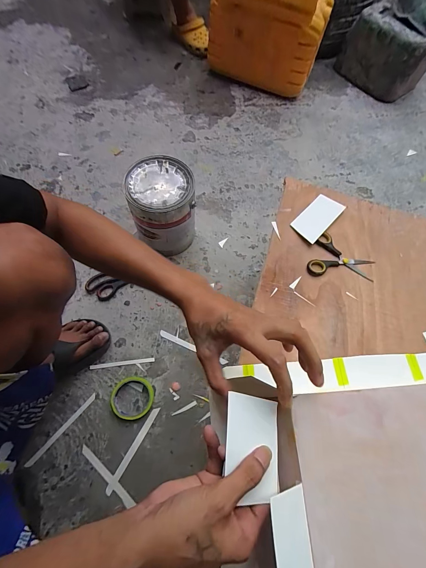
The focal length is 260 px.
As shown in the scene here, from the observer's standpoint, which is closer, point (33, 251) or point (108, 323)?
point (33, 251)

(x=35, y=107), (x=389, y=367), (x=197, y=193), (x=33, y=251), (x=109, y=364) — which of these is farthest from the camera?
(x=35, y=107)

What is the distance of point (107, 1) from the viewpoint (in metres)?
1.288

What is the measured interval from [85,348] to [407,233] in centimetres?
74.7

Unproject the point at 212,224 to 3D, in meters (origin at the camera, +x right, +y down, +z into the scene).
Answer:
(-0.001, -0.183, 0.814)

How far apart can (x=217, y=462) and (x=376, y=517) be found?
0.157 meters

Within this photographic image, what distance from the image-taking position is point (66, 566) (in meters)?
0.218

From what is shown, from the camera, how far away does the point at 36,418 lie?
0.416 m

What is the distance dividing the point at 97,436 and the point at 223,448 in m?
0.455

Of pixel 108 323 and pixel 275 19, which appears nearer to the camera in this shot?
pixel 108 323

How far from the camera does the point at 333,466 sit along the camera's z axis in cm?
26.2

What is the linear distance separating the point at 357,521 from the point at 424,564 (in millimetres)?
65

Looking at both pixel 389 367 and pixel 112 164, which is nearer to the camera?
pixel 389 367

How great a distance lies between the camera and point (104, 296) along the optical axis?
0.705 meters

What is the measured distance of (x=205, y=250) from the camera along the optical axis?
2.566 ft

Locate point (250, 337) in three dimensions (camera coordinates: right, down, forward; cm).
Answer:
(3.7, 5.2, 26.0)

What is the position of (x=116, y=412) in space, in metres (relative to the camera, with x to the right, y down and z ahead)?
(-0.217, 0.290, 0.599)

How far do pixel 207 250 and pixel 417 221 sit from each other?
1.655 ft

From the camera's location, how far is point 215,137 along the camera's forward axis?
96.9 centimetres

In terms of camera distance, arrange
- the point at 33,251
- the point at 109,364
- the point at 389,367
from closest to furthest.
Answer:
the point at 33,251 → the point at 389,367 → the point at 109,364

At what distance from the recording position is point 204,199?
0.852 m

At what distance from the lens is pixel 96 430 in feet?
1.931

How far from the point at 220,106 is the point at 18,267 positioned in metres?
1.051
